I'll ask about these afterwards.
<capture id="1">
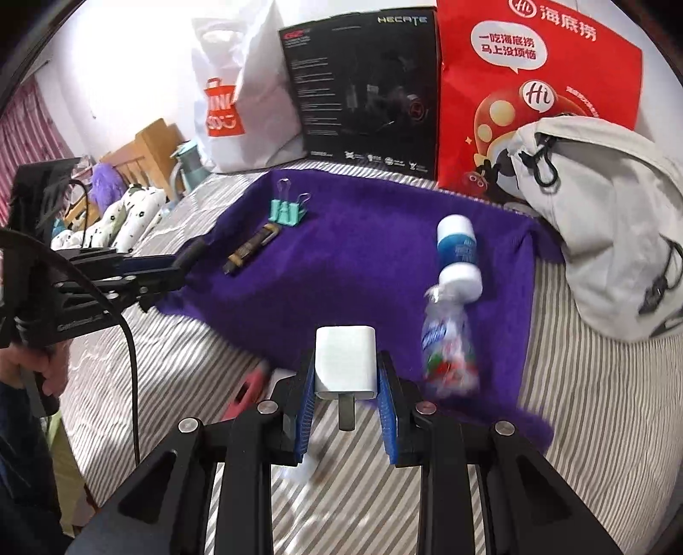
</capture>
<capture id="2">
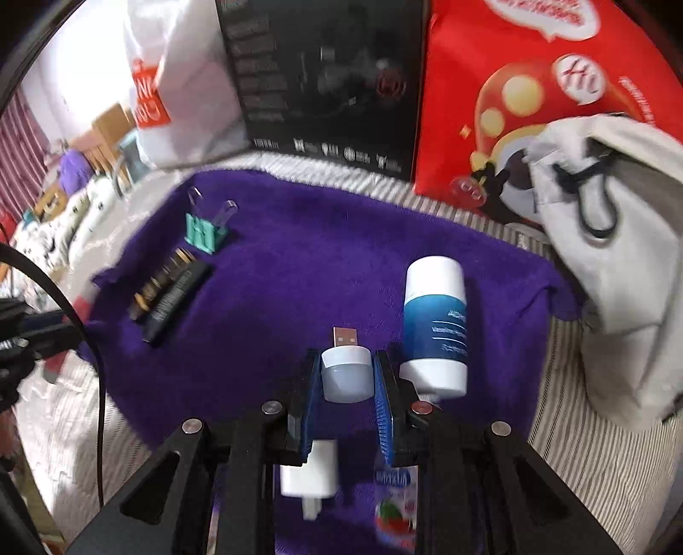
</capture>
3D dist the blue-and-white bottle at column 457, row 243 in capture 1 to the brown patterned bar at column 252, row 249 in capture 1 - 20.8 cm
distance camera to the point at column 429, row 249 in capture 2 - 16.7 cm
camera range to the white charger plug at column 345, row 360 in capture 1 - 10.4 cm
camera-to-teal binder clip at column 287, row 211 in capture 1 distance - 29.0 cm
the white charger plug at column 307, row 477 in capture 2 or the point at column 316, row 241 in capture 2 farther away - the point at column 316, row 241 in capture 2
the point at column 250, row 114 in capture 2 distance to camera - 24.2 cm
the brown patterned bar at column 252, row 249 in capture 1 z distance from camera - 27.2 cm
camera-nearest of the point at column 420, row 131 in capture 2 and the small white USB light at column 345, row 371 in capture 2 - the small white USB light at column 345, row 371 in capture 2
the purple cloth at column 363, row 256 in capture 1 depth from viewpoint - 25.2 cm
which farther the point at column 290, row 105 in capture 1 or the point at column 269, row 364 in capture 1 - the point at column 290, row 105 in capture 1
